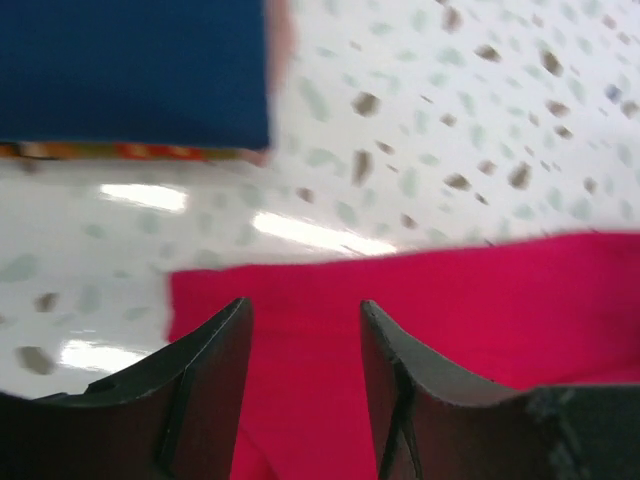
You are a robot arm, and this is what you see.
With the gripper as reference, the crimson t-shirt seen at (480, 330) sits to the right.
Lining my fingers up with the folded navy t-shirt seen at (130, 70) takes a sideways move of 0.072 m to the left.
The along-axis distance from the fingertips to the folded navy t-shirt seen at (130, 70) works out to 0.080 m.
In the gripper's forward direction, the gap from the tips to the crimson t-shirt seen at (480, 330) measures 0.063 m.
